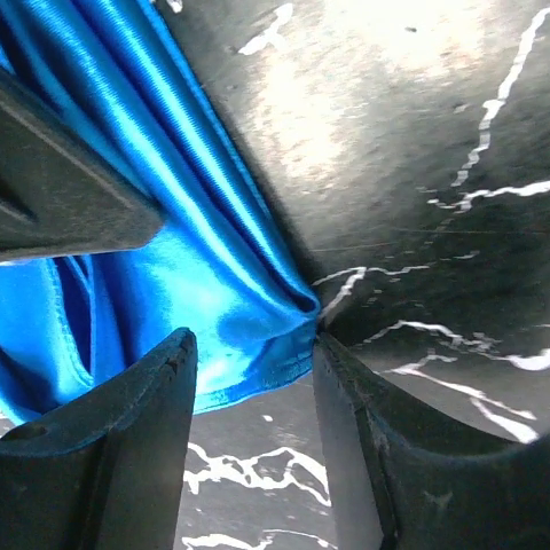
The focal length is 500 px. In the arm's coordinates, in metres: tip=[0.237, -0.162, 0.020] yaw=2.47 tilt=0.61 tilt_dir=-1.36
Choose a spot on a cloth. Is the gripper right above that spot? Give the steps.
Cloth: pixel (72, 314)
Spot straight below the gripper: (256, 335)
Error right in the image: about -0.069 m
Error up in the image: about -0.009 m (measured in the arm's xy plane; from this camera angle, the point appears above the landing spot)
Image right, in the arm's axes = (cos(yaw), sin(yaw)) = (cos(2.47), sin(2.47)) = (-0.783, 0.622)
Image up, in the arm's axes = (-sin(yaw), cos(yaw)) = (-0.622, -0.783)
Move = error right * image right + error up * image up = -0.069 * (-0.783, 0.622) + (-0.009) * (-0.622, -0.783) = (0.060, -0.036) m
Goal = tip + move = (0.237, -0.162) + (0.060, -0.036) = (0.297, -0.198) m
Distance to move = sqrt(0.060^2 + (-0.036)^2) = 0.070 m
Lined up (within 0.02 m)? 0.070 >= 0.02, so no
